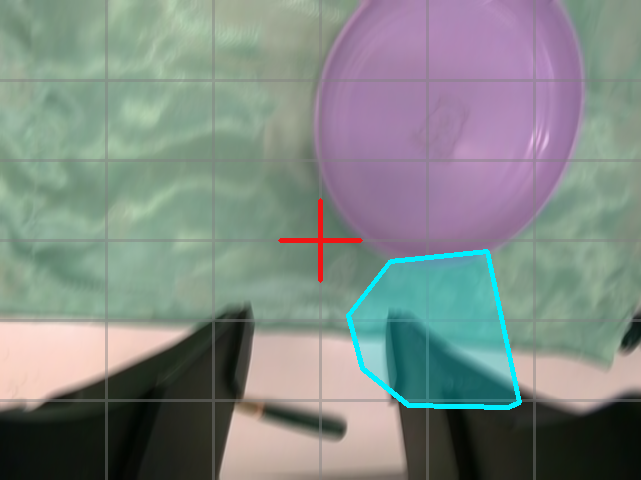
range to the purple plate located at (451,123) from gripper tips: 22.9 cm
